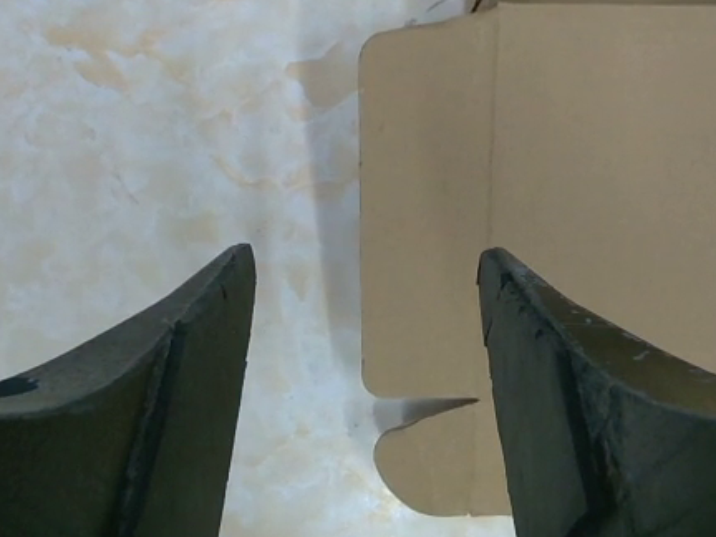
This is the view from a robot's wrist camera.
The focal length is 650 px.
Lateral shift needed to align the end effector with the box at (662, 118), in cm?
Maybe 12 centimeters right.
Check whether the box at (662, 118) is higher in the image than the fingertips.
Yes.
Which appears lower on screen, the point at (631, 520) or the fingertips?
In the image, the point at (631, 520) appears lower than the fingertips.
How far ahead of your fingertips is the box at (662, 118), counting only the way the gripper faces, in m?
Roughly 0.11 meters ahead of the tips.
